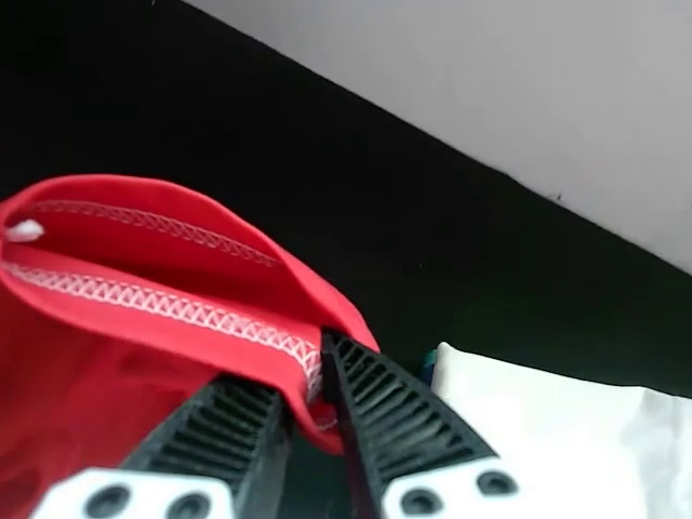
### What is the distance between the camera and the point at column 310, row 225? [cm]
roughly 32.1 cm

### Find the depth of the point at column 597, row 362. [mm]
roughly 345 mm

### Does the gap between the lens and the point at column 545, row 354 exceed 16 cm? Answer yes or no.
yes

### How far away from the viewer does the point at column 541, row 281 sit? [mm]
roughly 358 mm

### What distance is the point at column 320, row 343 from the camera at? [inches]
roughly 4.8 in

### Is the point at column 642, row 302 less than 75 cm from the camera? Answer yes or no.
yes

